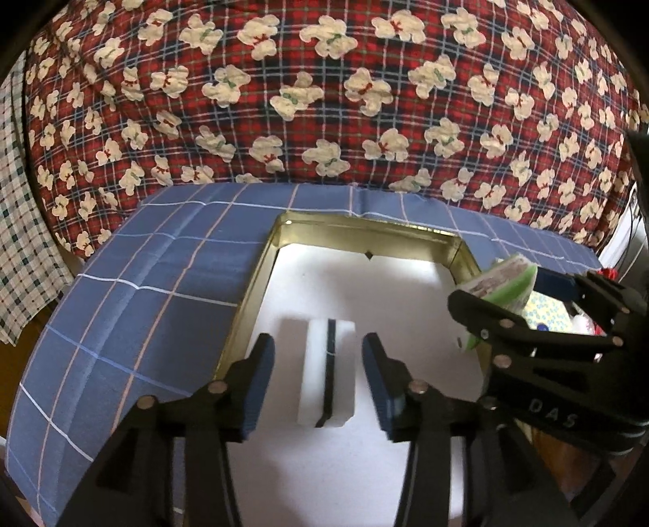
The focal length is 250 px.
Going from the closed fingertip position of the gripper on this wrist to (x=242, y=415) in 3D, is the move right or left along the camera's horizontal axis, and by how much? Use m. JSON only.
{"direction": "left", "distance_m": 0.023}

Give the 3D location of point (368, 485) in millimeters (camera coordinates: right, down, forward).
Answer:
(32, 129, 112)

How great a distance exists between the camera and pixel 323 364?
0.122 meters

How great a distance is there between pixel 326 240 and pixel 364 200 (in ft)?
0.513

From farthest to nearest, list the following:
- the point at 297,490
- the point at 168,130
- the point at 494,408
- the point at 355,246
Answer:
the point at 168,130
the point at 355,246
the point at 297,490
the point at 494,408

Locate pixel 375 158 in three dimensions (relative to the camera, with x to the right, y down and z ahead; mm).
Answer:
(93, -191, 358)

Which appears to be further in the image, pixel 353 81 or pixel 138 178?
pixel 138 178

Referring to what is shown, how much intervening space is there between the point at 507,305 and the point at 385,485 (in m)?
0.135

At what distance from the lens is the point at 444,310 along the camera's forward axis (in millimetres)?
215

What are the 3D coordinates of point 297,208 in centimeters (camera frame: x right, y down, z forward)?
(-2.9, -9.9, 34.7)

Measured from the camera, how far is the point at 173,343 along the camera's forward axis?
181mm

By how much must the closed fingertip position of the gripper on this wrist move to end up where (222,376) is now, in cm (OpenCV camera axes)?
(-5.4, 2.2, -0.4)

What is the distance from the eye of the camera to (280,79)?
0.264m

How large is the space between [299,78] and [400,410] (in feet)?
1.240

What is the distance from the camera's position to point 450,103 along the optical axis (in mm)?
268

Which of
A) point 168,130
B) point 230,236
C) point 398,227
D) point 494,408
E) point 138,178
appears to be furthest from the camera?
point 138,178

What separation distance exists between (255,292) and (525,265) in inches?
7.83

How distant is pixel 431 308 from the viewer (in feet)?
0.708

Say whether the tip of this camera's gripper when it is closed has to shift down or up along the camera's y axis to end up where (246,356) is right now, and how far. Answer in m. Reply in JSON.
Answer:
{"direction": "down", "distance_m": 0.023}

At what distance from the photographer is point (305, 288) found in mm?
226

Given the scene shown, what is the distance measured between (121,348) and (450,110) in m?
0.512

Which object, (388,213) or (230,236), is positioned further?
(388,213)

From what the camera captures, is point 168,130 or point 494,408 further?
point 168,130

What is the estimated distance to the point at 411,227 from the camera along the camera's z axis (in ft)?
0.781

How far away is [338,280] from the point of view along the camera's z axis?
236mm

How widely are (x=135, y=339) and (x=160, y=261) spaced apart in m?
0.108

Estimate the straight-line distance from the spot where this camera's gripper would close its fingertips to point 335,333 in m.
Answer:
0.012
